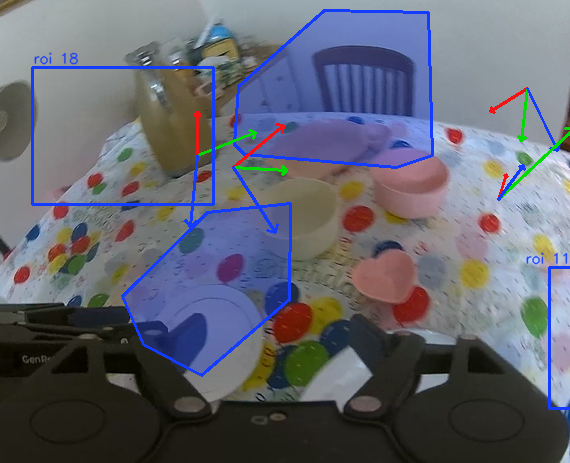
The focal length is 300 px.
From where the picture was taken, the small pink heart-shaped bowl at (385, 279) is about 34.0 cm away.
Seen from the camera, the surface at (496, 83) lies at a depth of 89.5 cm.
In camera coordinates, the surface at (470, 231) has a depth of 36.1 cm.
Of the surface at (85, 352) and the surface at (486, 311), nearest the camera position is the surface at (85, 352).
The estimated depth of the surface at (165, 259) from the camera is 45.4 cm.
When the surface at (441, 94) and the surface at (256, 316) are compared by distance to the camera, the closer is the surface at (256, 316).
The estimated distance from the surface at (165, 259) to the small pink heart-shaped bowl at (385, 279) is 33.5 cm.
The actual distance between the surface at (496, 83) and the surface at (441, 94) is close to 26.9 cm.
